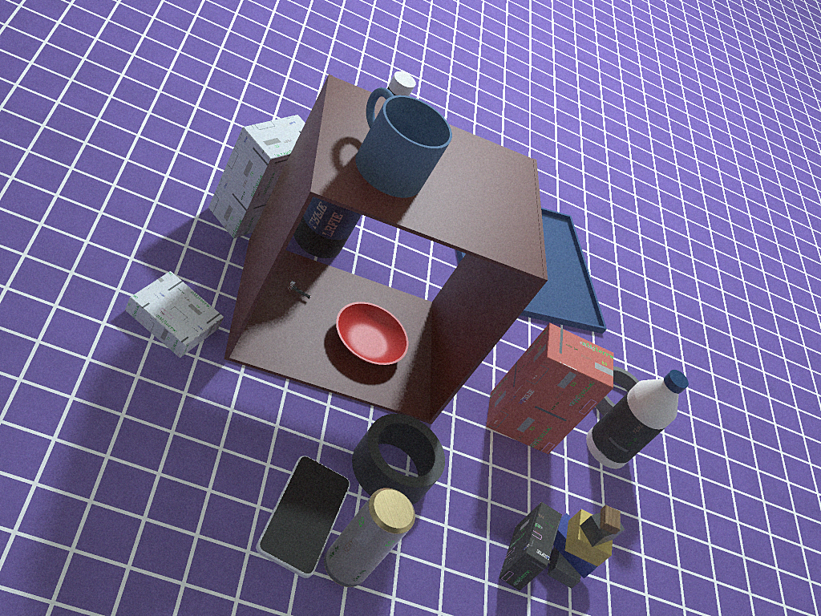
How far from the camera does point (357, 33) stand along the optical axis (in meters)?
1.873

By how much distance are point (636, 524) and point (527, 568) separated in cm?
25.5

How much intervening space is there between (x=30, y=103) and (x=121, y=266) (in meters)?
0.301

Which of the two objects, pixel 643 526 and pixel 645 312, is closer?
pixel 643 526

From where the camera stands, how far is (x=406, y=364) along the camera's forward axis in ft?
4.501

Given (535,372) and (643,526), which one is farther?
(643,526)

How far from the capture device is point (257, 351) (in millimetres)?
1271

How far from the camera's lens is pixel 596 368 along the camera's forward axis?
1.291m

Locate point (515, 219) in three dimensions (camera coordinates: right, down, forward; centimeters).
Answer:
(12.4, -10.4, 118.1)

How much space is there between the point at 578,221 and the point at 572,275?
15.6cm

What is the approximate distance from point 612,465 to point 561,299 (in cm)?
31.3

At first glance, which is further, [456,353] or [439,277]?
[439,277]

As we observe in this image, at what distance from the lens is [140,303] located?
1210 millimetres

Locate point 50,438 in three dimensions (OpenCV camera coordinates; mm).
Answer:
(-385, 139, 1076)

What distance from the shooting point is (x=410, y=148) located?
1.059m

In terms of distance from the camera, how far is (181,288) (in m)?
1.254

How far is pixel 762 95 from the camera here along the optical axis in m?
2.532
